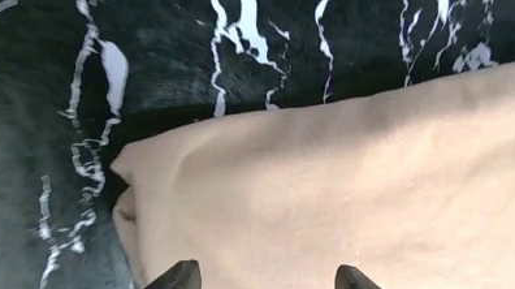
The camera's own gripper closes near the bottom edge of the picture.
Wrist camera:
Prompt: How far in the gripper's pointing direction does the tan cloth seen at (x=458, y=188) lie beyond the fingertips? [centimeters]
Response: 7.5

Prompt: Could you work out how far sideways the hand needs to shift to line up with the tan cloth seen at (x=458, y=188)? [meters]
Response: right 0.085

